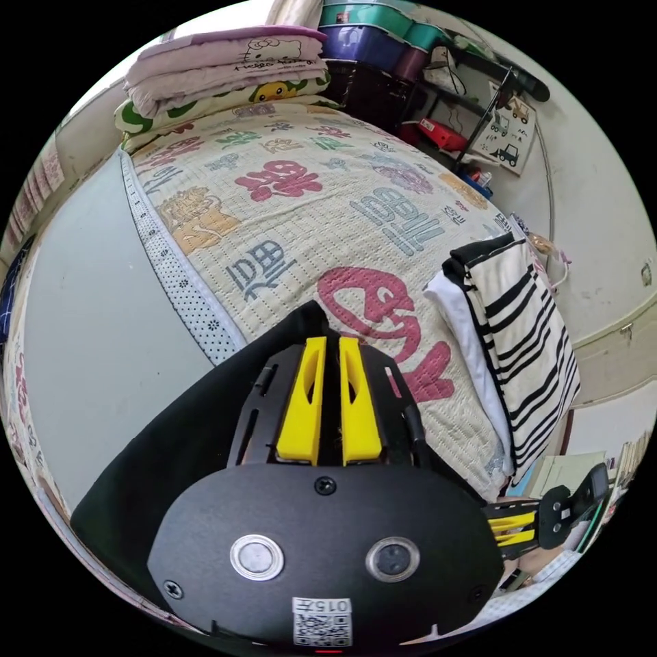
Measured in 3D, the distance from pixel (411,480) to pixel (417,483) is 0.1 inches.
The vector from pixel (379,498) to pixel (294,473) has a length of 1.0 inches.
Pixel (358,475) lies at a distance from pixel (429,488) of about 0.9 inches.
